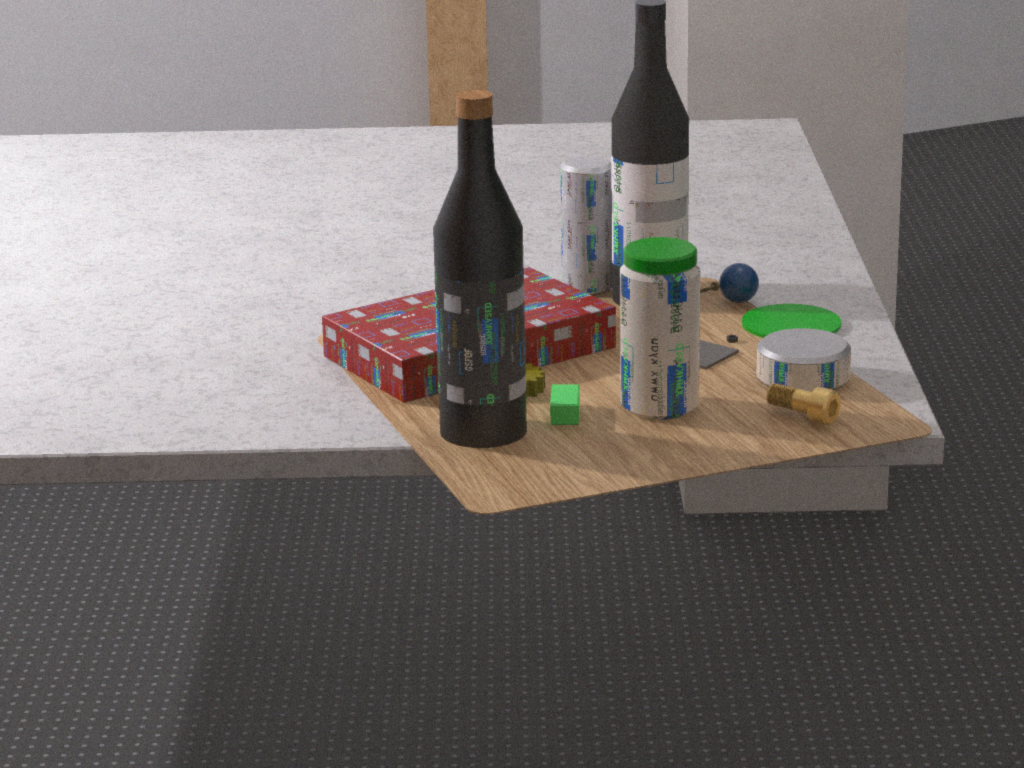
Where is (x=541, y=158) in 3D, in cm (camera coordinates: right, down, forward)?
(3.6, -27.3, 283.5)

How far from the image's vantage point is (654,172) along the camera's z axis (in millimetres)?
2265

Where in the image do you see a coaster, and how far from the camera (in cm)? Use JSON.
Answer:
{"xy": [789, 319], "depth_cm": 227.5}

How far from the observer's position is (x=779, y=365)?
6.885 feet

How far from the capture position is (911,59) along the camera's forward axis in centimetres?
540.1

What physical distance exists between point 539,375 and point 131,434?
14.50 inches

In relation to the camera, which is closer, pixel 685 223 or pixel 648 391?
pixel 648 391

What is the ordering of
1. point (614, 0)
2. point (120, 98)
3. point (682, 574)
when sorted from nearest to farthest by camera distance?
1. point (682, 574)
2. point (120, 98)
3. point (614, 0)

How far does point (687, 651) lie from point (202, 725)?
65.1cm

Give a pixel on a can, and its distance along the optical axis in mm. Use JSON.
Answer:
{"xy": [586, 224], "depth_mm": 2330}

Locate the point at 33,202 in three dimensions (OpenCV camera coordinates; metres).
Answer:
(-0.554, -0.210, 2.709)

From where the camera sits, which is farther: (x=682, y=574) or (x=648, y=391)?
(x=682, y=574)

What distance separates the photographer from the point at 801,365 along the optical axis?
6.856 ft

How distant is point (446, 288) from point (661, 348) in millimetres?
200

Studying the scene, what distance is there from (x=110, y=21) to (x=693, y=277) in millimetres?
2830

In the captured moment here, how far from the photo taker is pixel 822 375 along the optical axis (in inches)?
82.46

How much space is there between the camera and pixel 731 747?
2.89 m

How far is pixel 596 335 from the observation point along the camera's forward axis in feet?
7.24

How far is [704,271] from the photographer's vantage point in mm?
2431
